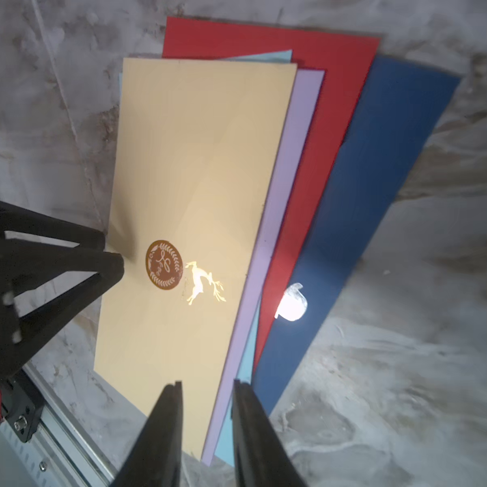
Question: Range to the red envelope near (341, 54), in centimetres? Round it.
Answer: Around 12 cm

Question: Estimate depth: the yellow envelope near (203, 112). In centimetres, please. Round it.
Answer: Around 15 cm

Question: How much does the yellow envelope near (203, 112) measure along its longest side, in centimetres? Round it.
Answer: Around 23 cm

